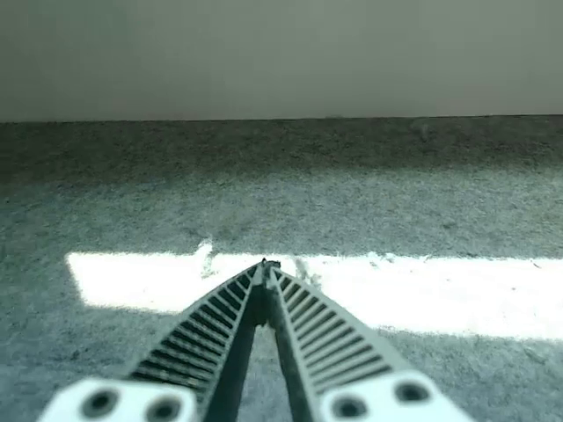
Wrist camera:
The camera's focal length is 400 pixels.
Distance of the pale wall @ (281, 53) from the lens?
15.8 in.

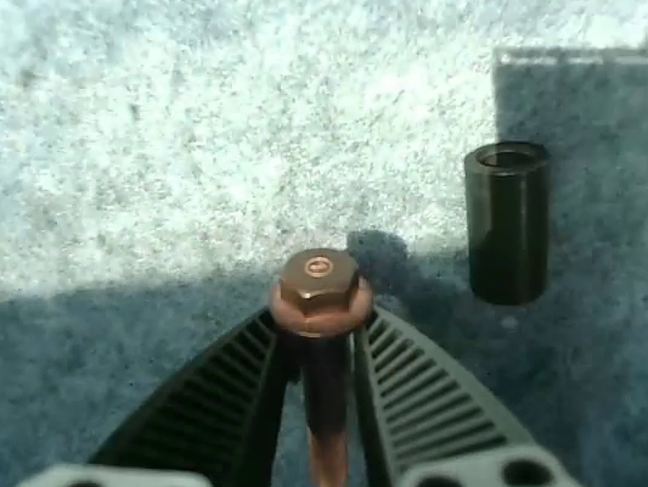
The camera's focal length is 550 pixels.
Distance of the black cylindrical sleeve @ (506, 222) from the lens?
4.4 in.

